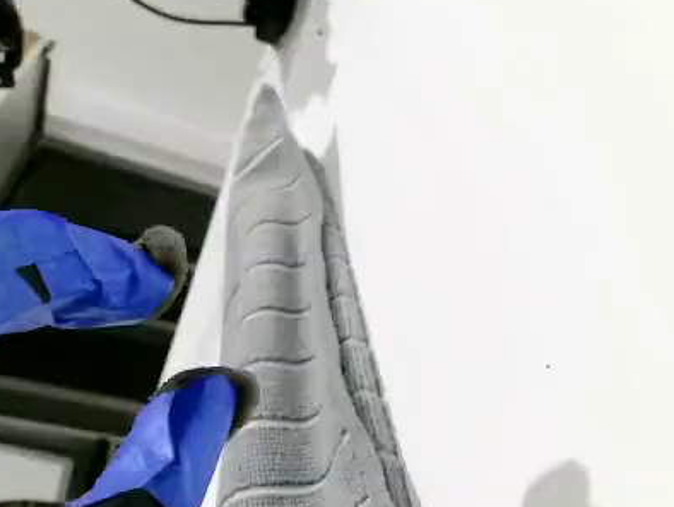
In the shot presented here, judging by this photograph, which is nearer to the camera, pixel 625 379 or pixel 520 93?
pixel 625 379

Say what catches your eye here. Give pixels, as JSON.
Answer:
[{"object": "towel", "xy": [303, 463]}]

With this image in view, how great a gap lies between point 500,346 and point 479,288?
0.87 inches

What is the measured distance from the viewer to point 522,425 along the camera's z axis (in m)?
0.169

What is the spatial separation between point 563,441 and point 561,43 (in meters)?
0.099

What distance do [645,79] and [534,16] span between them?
0.062m

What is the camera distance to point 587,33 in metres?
0.187

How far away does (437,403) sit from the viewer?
0.696 ft

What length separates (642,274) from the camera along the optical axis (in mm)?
145

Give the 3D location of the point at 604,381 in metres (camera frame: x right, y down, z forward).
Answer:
(0.050, 0.024, 0.146)

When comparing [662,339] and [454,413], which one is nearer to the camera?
[662,339]

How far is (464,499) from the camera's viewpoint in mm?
184

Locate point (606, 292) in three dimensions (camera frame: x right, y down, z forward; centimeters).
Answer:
(5.2, 0.8, 15.3)

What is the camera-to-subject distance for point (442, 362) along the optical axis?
0.215 m

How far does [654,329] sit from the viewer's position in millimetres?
137

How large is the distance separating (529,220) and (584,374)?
4.7 centimetres

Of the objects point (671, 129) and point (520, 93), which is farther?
point (520, 93)

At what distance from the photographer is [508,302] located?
0.187 m
